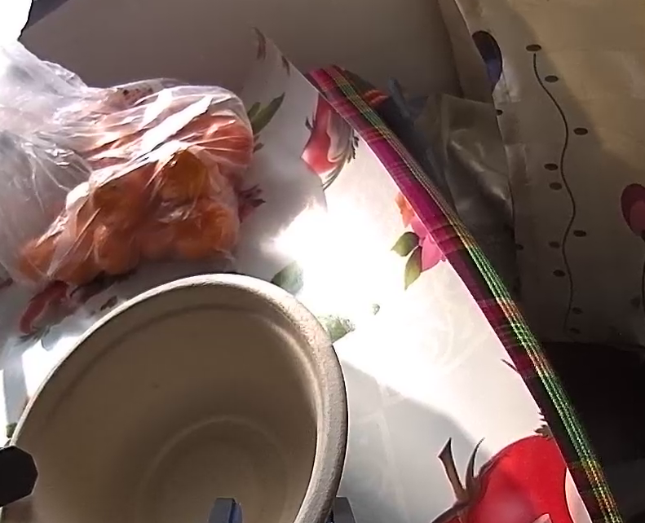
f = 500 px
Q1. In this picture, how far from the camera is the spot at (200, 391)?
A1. approximately 0.185 m

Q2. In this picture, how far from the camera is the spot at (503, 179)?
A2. approximately 0.454 m

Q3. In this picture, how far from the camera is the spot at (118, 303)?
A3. approximately 0.300 m

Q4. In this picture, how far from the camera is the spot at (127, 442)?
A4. approximately 0.179 m

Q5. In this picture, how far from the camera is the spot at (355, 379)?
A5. approximately 0.190 m

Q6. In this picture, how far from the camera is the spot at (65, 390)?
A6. approximately 0.173 m

